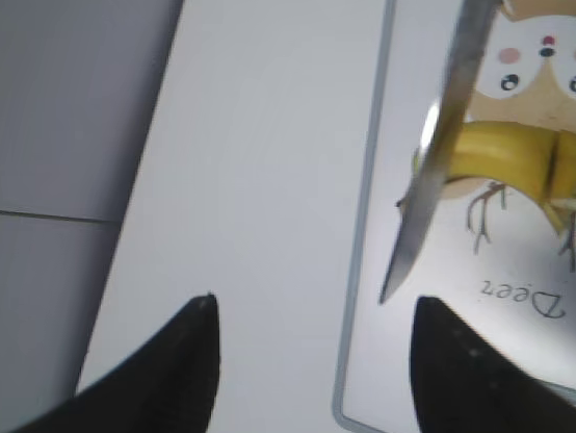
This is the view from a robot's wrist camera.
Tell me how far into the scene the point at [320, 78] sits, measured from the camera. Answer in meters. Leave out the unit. 0.402
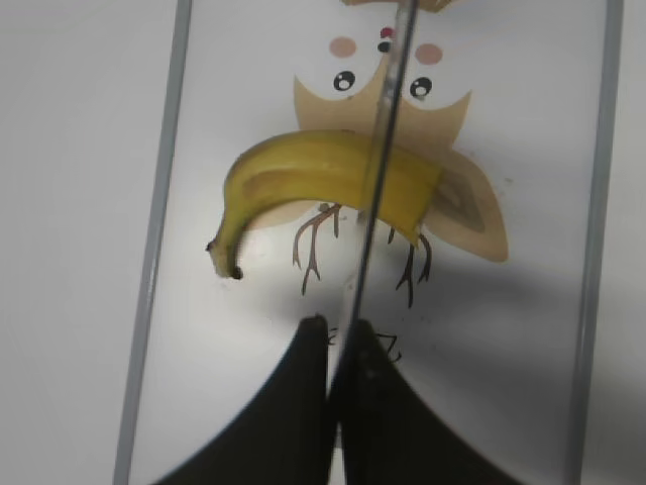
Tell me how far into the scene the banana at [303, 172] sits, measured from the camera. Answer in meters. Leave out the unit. 0.218
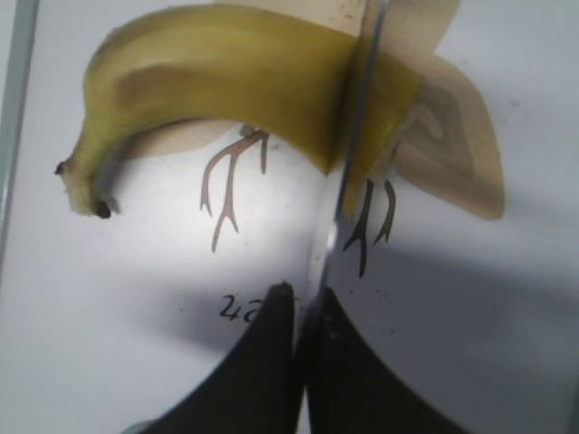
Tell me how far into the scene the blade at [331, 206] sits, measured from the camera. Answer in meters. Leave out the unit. 0.155
